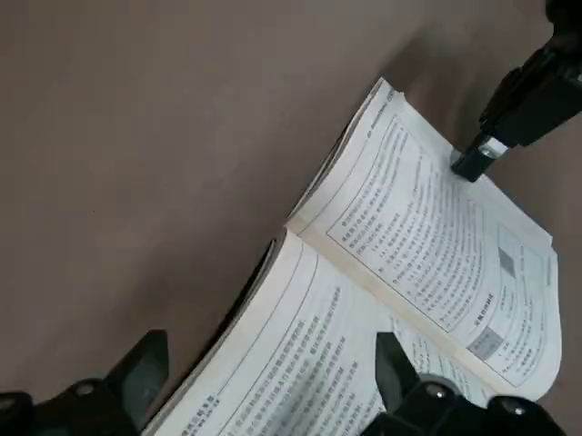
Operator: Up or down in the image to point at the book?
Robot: Move the hand up.
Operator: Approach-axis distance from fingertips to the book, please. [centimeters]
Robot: About 8.7 cm along the axis.
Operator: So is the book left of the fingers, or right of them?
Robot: Right, judging by the image.
